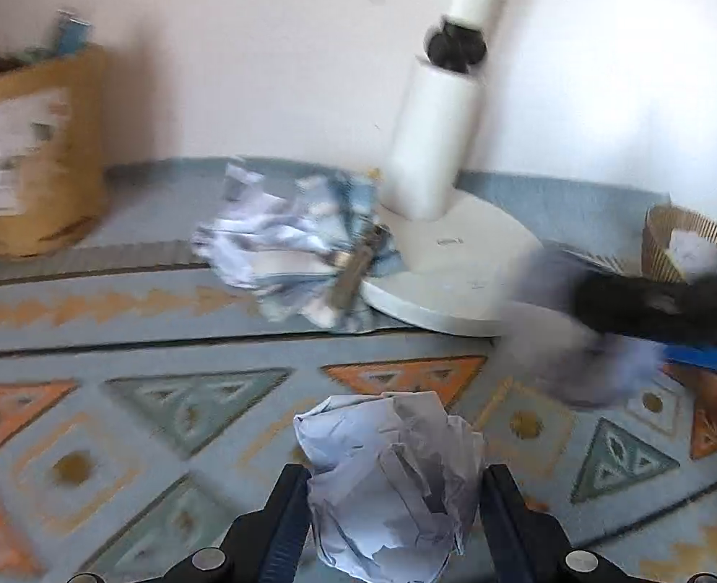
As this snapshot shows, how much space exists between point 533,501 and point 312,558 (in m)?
0.089

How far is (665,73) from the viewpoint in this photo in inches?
13.11

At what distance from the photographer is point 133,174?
0.299 meters

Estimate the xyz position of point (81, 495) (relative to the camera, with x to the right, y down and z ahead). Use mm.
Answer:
(-100, 67, 123)

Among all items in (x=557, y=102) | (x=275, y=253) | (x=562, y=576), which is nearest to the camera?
(x=562, y=576)

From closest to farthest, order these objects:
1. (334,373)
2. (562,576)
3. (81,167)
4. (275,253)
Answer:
(562,576) < (334,373) < (275,253) < (81,167)

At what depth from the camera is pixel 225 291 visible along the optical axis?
0.713 feet

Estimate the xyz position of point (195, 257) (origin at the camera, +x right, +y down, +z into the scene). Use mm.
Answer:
(-90, -21, 235)

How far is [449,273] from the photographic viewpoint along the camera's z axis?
0.236 meters

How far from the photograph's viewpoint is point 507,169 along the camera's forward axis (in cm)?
38.9

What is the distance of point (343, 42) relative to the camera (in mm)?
294

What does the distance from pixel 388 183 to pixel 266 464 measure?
0.203 m

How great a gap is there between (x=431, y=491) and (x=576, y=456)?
120mm

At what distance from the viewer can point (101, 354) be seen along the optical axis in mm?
173

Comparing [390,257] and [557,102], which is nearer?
[390,257]

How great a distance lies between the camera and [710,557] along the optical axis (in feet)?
0.426

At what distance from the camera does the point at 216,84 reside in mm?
295

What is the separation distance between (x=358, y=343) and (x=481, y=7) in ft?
0.711

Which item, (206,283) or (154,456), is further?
(206,283)

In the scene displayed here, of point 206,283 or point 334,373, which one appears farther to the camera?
point 206,283

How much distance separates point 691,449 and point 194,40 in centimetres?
41.0

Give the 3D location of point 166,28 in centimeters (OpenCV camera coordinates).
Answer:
(-13.8, -19.2, 25.7)

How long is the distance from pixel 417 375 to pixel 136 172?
259 mm
